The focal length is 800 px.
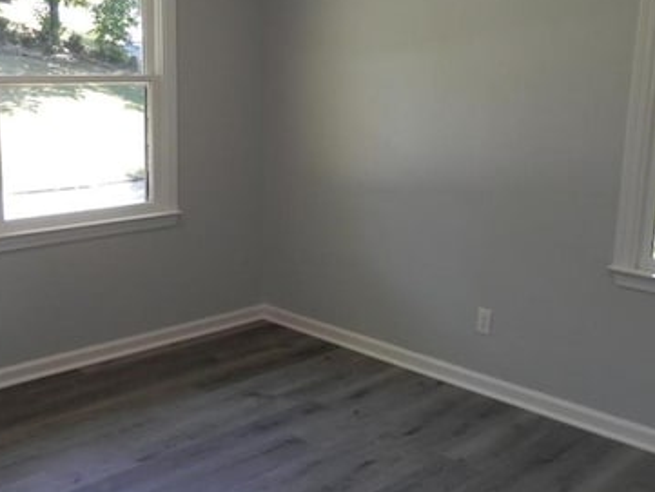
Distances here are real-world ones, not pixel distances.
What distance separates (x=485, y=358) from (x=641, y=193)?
1.08 metres

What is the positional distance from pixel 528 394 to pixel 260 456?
1329mm

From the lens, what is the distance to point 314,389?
12.7 feet

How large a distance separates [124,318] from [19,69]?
4.48ft

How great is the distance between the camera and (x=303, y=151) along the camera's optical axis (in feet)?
14.8

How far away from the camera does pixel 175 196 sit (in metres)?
4.34

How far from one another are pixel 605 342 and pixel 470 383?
72cm

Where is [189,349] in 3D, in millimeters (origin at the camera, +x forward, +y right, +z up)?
(4332, -754, -564)

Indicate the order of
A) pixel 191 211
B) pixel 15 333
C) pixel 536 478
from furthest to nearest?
pixel 191 211 > pixel 15 333 > pixel 536 478

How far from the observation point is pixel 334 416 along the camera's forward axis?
3.59m

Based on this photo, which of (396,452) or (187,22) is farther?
(187,22)

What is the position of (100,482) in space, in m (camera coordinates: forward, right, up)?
(2.96, -0.85, -0.88)

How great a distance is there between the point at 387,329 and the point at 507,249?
34.0 inches

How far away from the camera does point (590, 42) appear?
333cm

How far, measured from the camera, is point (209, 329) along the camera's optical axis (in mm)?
4613

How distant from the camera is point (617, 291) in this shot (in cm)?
341

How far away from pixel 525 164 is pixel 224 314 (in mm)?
2000

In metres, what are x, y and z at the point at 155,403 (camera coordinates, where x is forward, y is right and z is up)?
(3.64, -0.79, -0.72)

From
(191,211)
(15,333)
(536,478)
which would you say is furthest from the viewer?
(191,211)

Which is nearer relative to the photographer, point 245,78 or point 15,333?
point 15,333

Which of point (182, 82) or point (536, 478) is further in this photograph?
point (182, 82)

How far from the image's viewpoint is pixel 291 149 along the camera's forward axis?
15.0ft

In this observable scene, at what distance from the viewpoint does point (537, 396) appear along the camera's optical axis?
3.72m
